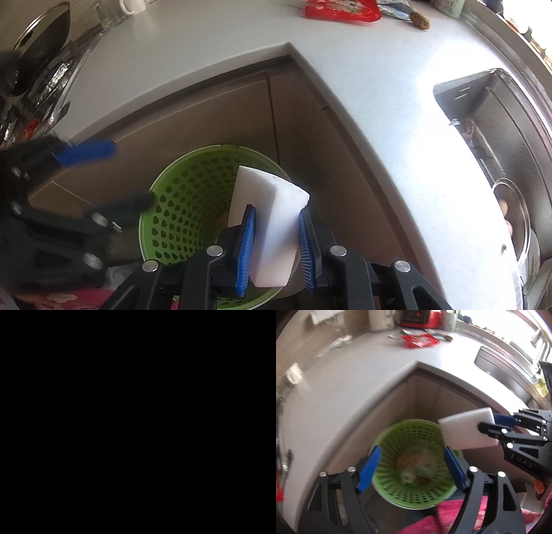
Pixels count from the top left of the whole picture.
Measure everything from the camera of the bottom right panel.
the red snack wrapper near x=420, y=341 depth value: 26.7 cm.
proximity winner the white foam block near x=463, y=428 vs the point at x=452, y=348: The white foam block near x=463, y=428.
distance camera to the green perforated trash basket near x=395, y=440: 37.9 cm.
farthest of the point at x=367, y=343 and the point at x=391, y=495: The point at x=367, y=343.
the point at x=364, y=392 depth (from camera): 18.1 cm.
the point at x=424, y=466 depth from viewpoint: 45.1 cm.
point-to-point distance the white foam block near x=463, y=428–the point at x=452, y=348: 31.3 cm.
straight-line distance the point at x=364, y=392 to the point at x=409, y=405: 20.6 cm.
